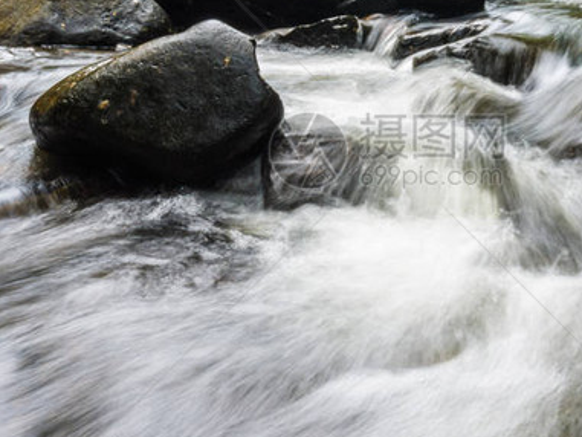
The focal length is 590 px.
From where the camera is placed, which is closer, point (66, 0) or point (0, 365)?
point (0, 365)

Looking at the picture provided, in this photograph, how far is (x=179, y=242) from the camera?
9.15 feet

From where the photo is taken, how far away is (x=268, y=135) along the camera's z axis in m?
3.21

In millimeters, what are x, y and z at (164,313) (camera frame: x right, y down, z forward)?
(-458, 348, 2404)

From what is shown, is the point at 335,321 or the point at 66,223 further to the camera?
the point at 66,223

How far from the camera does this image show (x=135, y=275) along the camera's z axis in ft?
8.58

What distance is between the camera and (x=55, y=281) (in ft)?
8.62

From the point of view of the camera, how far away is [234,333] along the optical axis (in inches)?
90.4

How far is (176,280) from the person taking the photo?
257 centimetres

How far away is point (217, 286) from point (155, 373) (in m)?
0.47

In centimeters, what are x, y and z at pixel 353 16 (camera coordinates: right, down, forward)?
(62, -199, 554)

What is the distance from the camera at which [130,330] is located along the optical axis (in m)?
2.36

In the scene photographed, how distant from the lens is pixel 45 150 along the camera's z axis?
3195mm

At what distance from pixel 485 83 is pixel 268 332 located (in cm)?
297

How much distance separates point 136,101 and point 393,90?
85.8 inches

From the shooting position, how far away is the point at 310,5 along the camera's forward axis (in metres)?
5.63

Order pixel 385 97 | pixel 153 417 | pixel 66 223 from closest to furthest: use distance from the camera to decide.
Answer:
pixel 153 417, pixel 66 223, pixel 385 97

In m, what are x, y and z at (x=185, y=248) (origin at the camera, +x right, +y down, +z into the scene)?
(-0.44, 0.12, 2.75)

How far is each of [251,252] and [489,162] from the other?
1556 mm

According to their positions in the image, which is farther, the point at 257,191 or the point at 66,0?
the point at 66,0

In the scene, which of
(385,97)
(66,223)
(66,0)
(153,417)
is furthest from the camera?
(66,0)

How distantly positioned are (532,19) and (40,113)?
449 cm

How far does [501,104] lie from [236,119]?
82.8 inches
